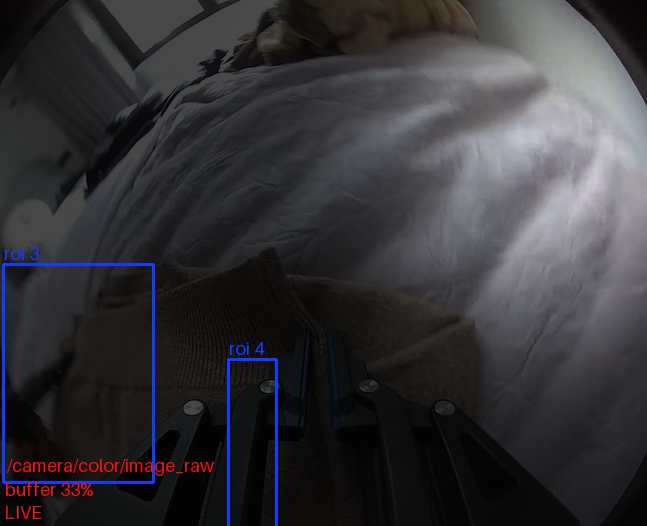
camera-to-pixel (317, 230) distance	145 millimetres.
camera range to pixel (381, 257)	131 millimetres.
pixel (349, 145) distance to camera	158 millimetres.
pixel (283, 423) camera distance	67 millimetres.
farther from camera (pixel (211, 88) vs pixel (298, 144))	Pixel (211, 88).
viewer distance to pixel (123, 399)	129 millimetres.
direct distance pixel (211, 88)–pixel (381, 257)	523 millimetres.
